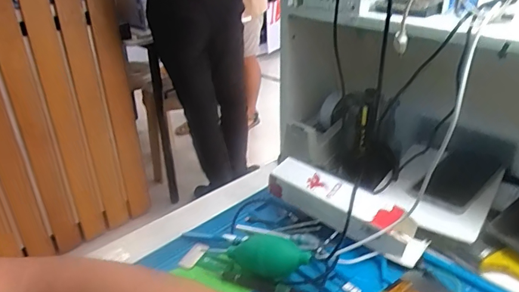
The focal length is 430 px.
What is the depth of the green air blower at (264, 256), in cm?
51.0
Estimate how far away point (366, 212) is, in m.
0.54
